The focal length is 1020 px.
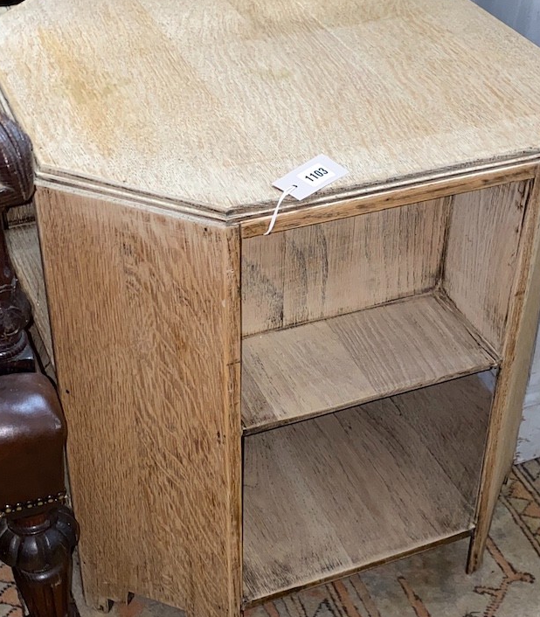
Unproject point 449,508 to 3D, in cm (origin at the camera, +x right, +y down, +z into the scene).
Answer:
(26, 29, 150)

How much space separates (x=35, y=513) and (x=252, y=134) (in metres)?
0.47

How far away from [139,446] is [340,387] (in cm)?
27

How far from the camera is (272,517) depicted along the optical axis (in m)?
1.49

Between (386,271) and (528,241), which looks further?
(386,271)

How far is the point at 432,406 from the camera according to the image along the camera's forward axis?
1.64 meters

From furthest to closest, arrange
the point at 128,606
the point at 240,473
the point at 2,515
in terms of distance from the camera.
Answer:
1. the point at 128,606
2. the point at 240,473
3. the point at 2,515

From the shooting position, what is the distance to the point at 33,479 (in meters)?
1.02

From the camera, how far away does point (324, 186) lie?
1053mm

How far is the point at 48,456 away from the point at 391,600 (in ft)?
2.24

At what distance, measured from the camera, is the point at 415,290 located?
1.52 metres

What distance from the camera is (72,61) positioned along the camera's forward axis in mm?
1262

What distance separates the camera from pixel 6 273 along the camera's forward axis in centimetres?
100

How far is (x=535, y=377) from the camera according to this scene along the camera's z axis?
166 cm

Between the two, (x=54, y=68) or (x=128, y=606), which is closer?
(x=54, y=68)

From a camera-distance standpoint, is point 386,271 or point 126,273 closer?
point 126,273

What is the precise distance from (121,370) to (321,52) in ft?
1.56

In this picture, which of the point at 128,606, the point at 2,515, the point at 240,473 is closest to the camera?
the point at 2,515

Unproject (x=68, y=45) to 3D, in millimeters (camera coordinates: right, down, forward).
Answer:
(-256, -334, 1299)

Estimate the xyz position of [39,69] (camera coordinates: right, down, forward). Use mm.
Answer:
(-279, -290, 1240)

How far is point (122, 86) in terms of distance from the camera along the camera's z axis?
1.21m

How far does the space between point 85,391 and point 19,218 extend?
0.46m

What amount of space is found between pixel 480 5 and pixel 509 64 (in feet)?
1.05
